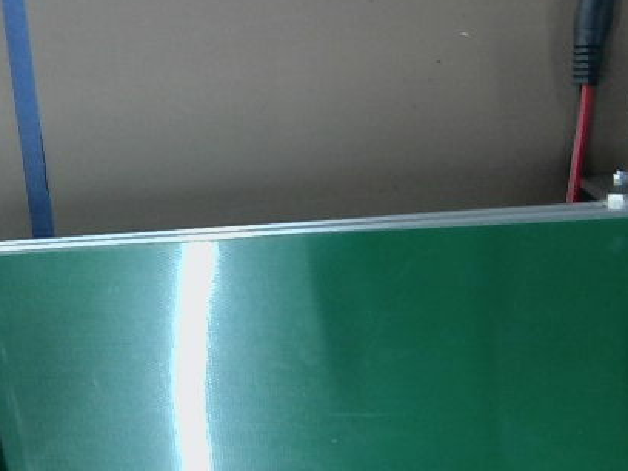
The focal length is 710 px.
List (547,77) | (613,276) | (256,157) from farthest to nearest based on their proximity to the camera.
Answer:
(256,157)
(547,77)
(613,276)

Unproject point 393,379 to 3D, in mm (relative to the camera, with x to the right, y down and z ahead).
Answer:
(22, 39, 194)

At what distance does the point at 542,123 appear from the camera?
24.0 centimetres

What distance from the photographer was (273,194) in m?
0.26

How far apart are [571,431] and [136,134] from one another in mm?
183

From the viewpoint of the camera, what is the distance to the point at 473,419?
19.1 cm

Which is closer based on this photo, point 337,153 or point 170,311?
point 170,311

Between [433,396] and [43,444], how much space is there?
0.12 metres

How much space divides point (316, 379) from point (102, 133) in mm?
138

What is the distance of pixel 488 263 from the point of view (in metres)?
0.18

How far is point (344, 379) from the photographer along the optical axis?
0.647 feet

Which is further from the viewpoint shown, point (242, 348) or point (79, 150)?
point (79, 150)

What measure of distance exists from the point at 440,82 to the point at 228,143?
0.08m

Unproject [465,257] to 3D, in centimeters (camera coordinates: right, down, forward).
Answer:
(3.9, 0.6, 18.5)

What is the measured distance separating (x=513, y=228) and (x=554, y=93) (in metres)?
0.08

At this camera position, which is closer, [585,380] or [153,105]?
[585,380]

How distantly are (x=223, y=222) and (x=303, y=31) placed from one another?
0.246ft

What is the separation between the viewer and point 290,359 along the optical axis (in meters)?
0.20

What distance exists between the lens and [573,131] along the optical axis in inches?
9.36

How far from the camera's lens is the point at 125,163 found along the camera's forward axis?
274 millimetres

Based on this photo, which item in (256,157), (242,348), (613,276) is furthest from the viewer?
(256,157)

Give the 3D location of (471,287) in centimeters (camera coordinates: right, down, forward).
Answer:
(4.1, 1.3, 18.6)

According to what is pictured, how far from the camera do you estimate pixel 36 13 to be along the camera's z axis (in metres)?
0.27
